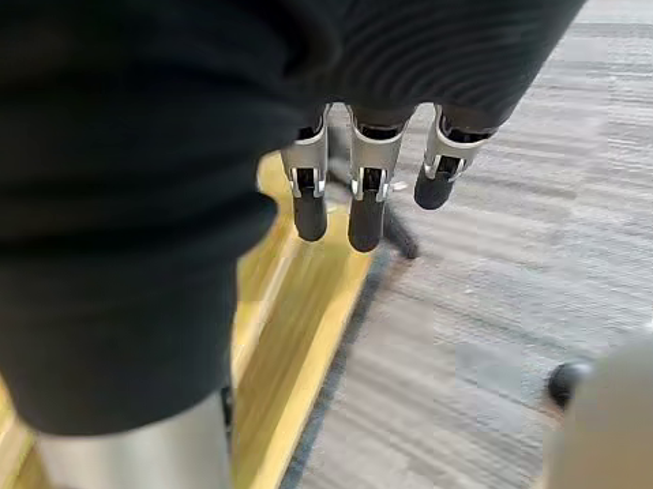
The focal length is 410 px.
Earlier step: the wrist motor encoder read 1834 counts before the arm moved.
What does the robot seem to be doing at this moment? Hovering with an empty hand
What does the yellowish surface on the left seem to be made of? Wood
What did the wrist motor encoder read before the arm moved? It read 1834 counts.
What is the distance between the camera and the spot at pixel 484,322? Around 0.564 m.
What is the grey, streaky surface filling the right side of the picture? Floor
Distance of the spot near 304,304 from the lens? Around 0.580 m.
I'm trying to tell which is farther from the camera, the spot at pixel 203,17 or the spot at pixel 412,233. The spot at pixel 412,233.
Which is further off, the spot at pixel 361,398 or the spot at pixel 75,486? The spot at pixel 361,398.
